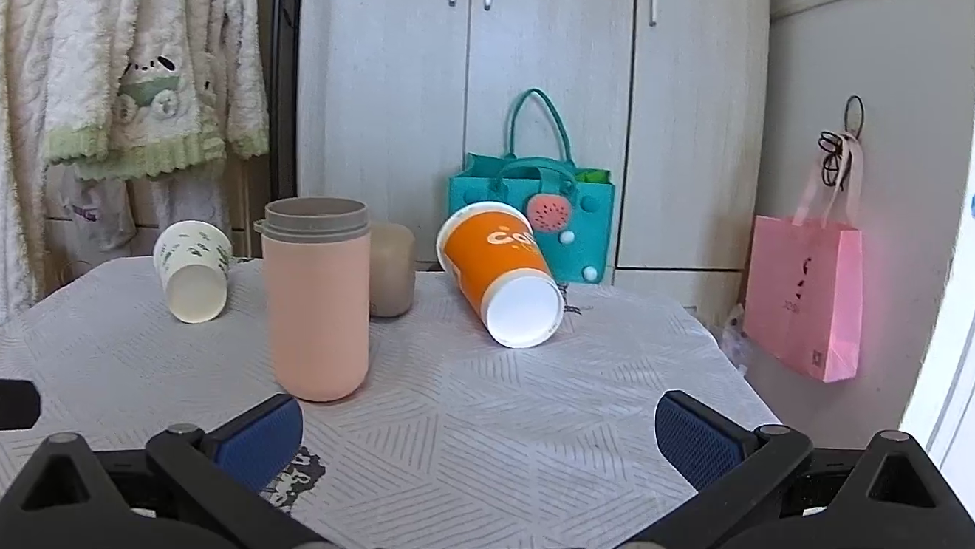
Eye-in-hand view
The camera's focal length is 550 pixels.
Camera-to-white cup at pixel [193, 253] range? Use a full sentence.
Answer: In camera coordinates, the white cup at pixel [193, 253] has a depth of 0.396 m.
Determine whether the orange cup at pixel [489, 250] is narrower than 0.1 m.
Answer: yes
Which sits closer to the camera, the orange cup at pixel [489, 250] or the pink bag at pixel [804, 290], in this frame? Use a full sentence.
Answer: Measured from the camera, the closer of the orange cup at pixel [489, 250] and the pink bag at pixel [804, 290] is the orange cup.
Given the grey patterned cloth at pixel [468, 443] and the teal bag at pixel [566, 203], return the one closer to the camera. Use a full sentence.
Answer: Of the grey patterned cloth at pixel [468, 443] and the teal bag at pixel [566, 203], the one in front from the camera's view is the grey patterned cloth.
